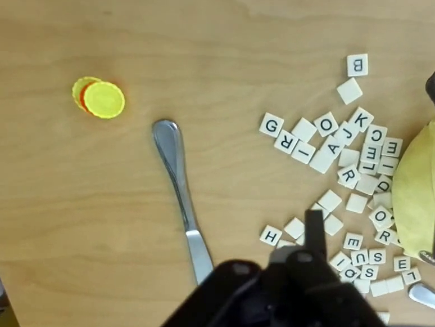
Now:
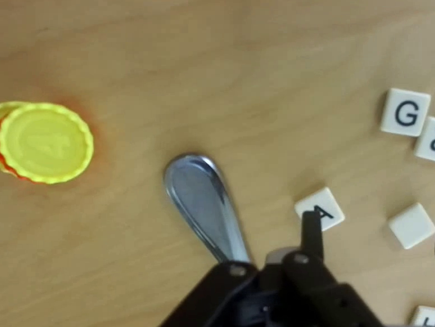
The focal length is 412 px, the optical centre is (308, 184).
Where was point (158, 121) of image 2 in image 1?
[156, 101]
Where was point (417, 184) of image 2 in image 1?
[273, 161]
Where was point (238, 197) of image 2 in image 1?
[185, 145]
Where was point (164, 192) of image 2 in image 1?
[150, 134]
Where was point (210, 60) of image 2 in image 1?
[186, 80]
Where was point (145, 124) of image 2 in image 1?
[150, 101]
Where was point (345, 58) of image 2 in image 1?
[247, 94]
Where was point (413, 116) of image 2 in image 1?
[274, 127]
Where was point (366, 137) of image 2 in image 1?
[251, 132]
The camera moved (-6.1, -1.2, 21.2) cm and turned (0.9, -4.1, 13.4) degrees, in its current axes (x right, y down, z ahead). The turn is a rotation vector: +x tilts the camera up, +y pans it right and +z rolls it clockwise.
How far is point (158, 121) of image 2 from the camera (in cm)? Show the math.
Same point in image 1: (156, 101)
Lens distortion: small
Corrected for the turn = (156, 101) rotated by (-0.9, 4.1, -13.4) degrees = (175, 143)
Shift in y = 143 − 121 = 22 px
Pixels from centre = 143 − 184 = -41 px
Depth = (focal length × move down − pixels from centre × move ahead) ÷ shift = (412 × (-1.2) − (-41) × 21.2) ÷ 22 = (-494.4 − (-869.2)) ÷ 22 = 374.8 ÷ 22 = 17.0 cm
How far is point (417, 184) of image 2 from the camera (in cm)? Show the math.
Same point in image 1: (273, 161)
Lens distortion: small
Corrected for the turn = (273, 161) rotated by (-0.9, 4.1, -13.4) degrees = (299, 173)
Shift in x = 299 − 417 = -118 px
Pixels from centre = 299 − 308 = -9 px
Depth = (focal length × move right − pixels from centre × move ahead) ÷ shift = (412 × (-6.1) − (-9) × 21.2) ÷ (-118) = (-2513.2 − (-190.8)) ÷ (-118) = -2322.4 ÷ (-118) = 19.7 cm
